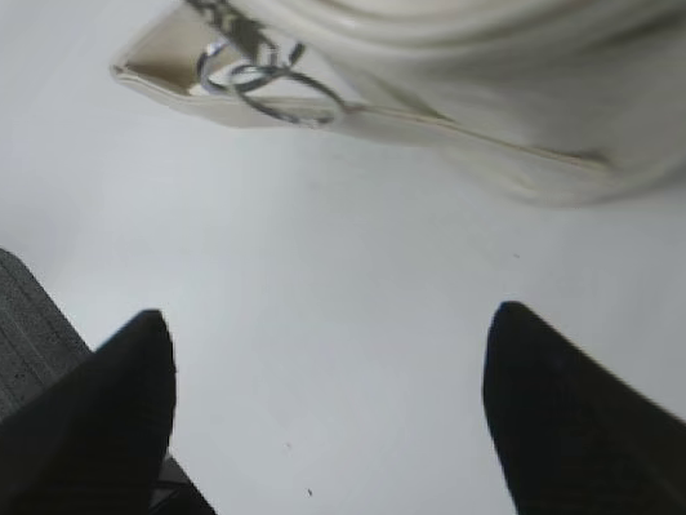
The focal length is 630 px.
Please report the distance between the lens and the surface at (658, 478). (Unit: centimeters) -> Roughly 6.9 cm.
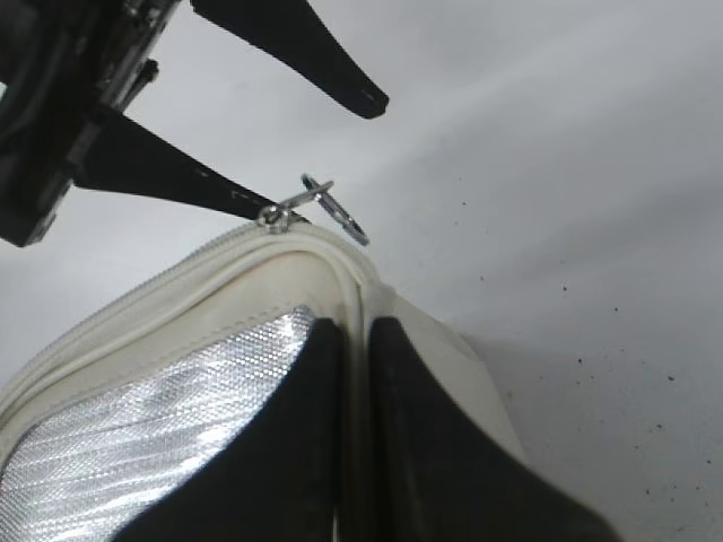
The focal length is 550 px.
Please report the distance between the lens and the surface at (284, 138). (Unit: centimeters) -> Roughly 32.0 cm.
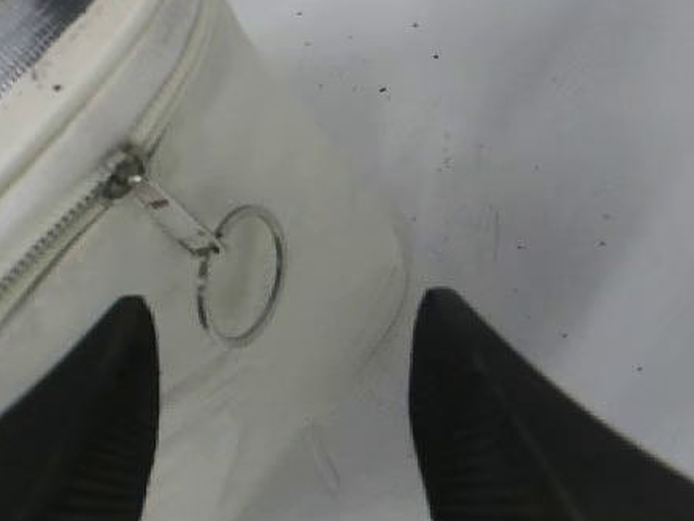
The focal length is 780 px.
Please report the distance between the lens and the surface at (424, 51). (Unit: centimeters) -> Roughly 28.5 cm.
